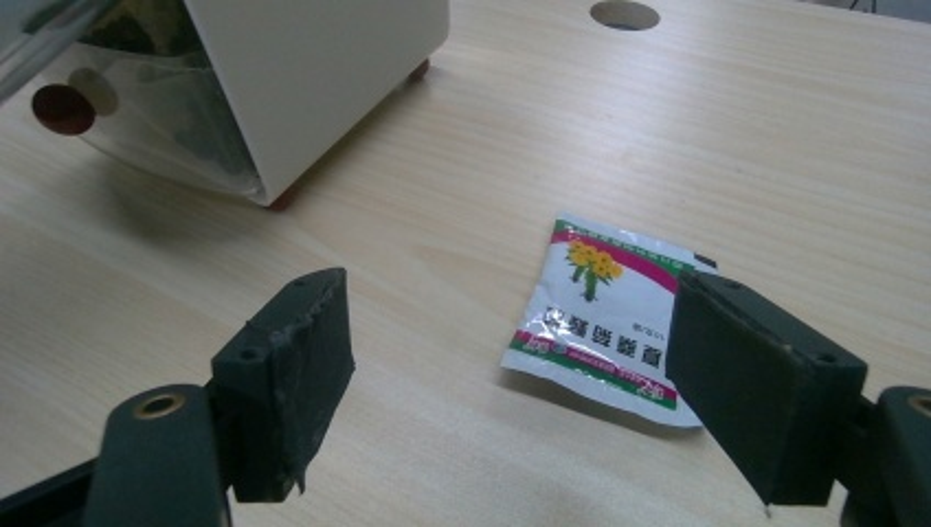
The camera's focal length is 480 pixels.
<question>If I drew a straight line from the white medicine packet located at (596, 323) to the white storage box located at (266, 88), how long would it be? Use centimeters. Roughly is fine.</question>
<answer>About 14 cm</answer>
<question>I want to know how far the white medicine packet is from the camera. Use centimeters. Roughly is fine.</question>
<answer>About 17 cm</answer>
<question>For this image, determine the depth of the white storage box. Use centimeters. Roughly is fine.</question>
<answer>About 17 cm</answer>
